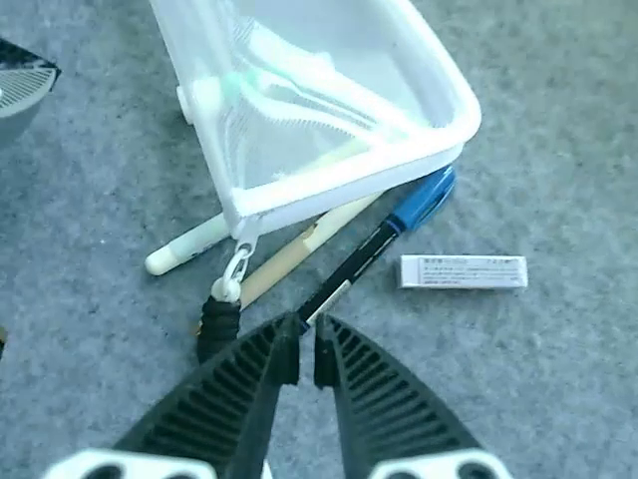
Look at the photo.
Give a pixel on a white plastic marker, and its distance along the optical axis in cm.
column 183, row 248, 21.3 cm
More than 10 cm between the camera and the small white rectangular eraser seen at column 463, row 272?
yes
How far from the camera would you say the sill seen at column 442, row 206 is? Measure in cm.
not visible
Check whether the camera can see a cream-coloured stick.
yes
